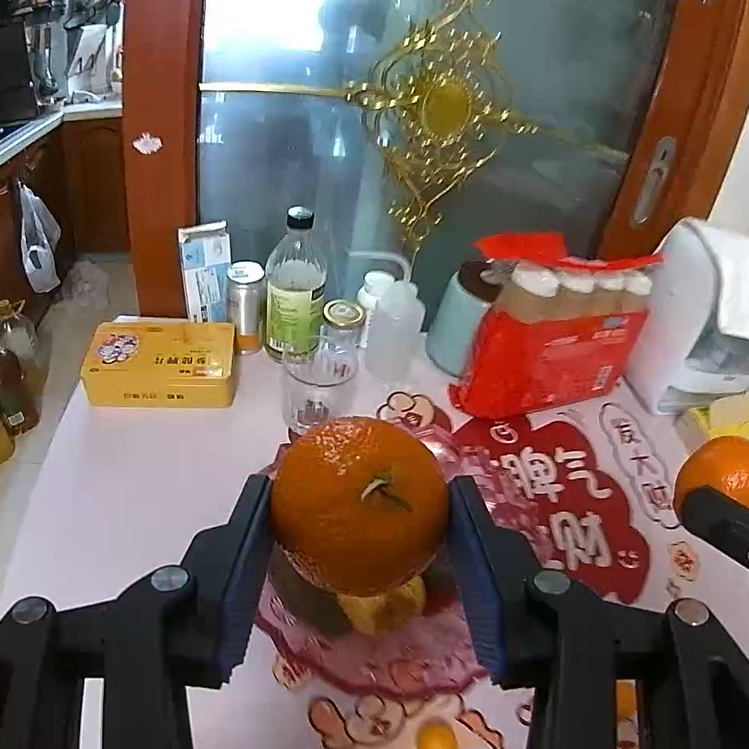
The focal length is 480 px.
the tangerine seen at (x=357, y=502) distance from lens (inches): 4
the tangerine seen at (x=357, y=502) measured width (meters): 0.04
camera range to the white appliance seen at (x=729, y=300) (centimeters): 48
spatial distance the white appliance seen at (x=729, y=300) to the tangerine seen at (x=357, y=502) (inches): 24
